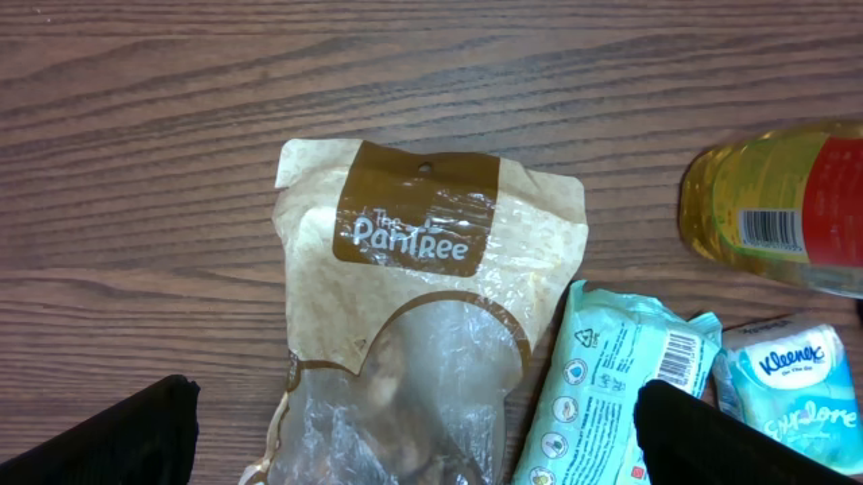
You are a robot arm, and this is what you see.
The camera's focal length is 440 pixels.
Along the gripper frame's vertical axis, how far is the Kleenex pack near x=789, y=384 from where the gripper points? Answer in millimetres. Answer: down by 75
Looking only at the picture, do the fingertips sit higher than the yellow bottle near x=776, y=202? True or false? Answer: False.
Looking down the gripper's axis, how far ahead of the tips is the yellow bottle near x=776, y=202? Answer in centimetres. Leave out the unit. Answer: 8.3
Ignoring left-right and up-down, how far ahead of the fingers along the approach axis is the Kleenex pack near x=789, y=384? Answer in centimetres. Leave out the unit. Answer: 8.7
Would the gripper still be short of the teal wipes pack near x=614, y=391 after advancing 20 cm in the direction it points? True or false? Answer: False.
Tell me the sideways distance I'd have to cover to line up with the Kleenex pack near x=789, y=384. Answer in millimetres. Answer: right by 170
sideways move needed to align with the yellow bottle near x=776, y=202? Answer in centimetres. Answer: right by 13.0
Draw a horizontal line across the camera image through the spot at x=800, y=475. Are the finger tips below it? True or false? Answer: False.
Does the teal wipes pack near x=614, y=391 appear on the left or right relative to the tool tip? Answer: right
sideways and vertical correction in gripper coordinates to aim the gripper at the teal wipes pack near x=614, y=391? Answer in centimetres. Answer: right by 9.1 / down by 8.5
